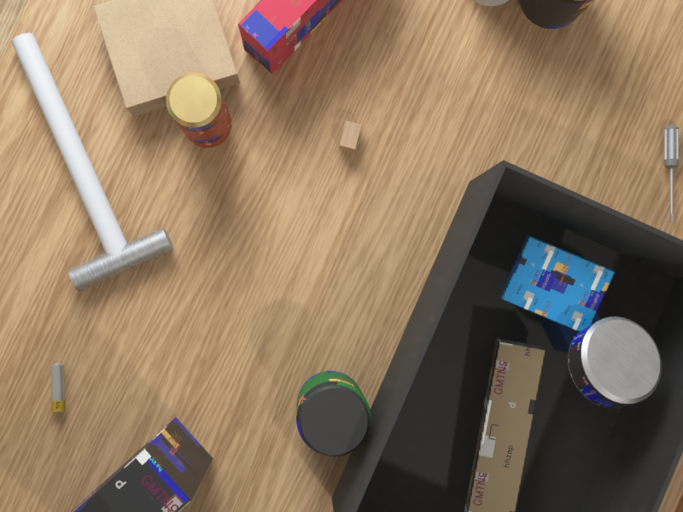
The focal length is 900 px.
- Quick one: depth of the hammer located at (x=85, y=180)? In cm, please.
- ~96 cm
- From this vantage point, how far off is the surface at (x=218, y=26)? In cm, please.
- ~95 cm
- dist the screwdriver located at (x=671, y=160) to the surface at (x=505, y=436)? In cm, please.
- ~36 cm
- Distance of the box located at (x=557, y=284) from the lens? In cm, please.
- ~90 cm
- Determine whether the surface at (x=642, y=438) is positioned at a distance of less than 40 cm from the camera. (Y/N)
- N
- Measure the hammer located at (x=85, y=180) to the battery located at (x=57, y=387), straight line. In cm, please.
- ~22 cm
